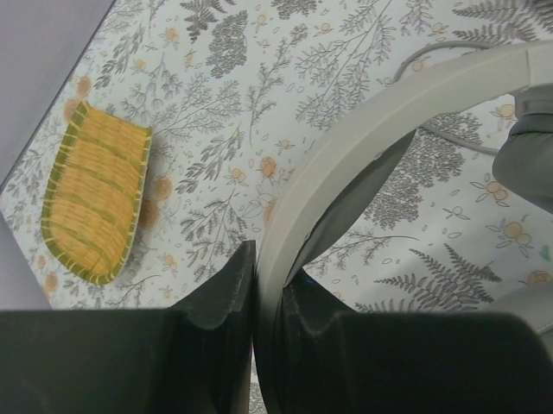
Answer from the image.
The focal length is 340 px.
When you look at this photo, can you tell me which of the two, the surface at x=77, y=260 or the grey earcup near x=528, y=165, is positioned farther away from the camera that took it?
the surface at x=77, y=260

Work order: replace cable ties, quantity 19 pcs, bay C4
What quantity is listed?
19 pcs

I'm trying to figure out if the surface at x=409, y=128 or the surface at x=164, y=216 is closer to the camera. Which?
the surface at x=409, y=128

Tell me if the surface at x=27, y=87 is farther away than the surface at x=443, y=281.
yes

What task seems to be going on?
Picking up or placing headphones

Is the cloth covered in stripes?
No, the cloth has a pattern of flowers and leaves.

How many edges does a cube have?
A cube has 12 edges.

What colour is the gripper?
The gripper is black.

